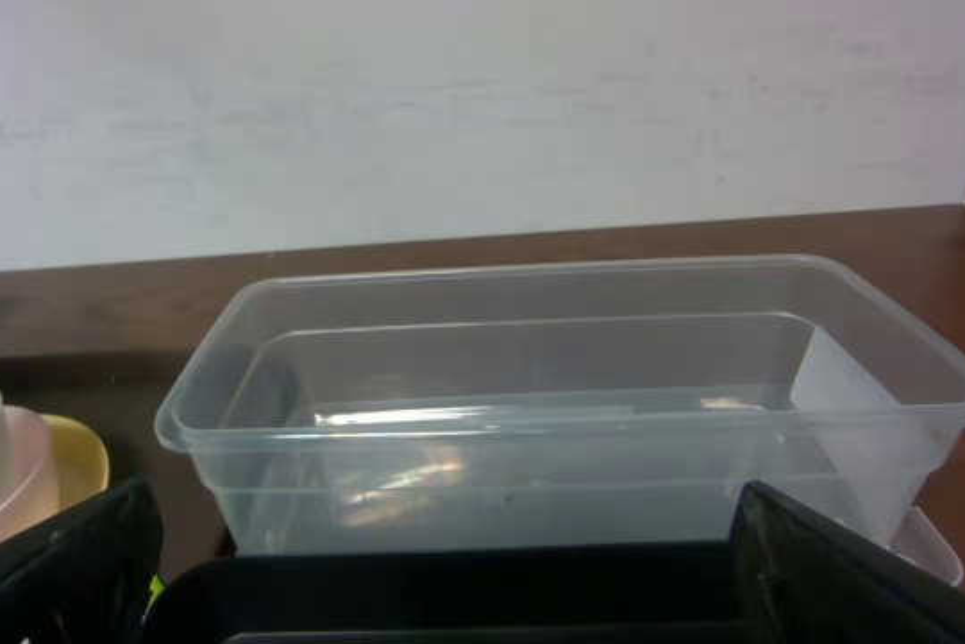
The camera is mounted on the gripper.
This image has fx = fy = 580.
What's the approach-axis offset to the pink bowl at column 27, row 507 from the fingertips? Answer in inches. 5.4 in.
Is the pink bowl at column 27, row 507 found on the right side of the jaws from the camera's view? no
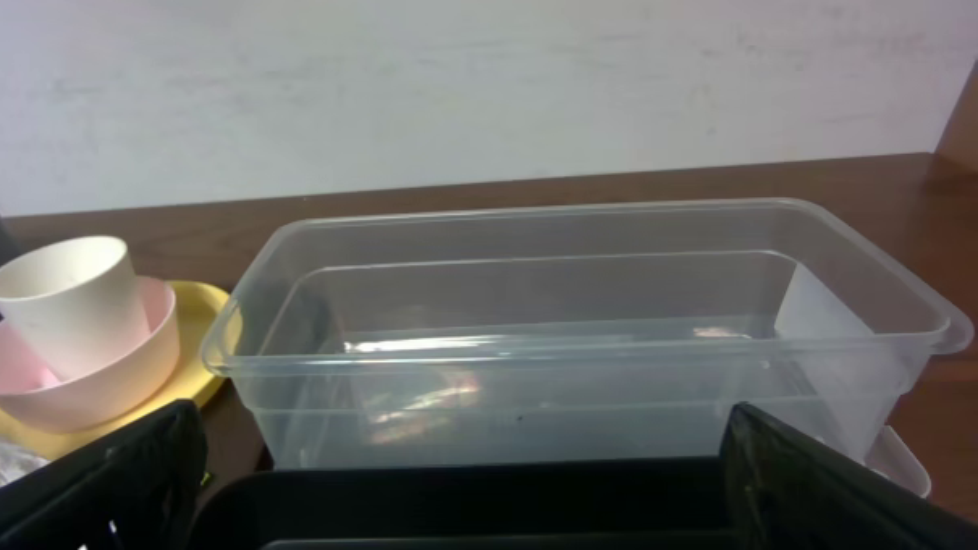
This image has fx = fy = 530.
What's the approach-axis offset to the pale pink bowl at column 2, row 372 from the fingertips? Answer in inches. 7.2 in.
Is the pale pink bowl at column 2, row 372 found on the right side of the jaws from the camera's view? no
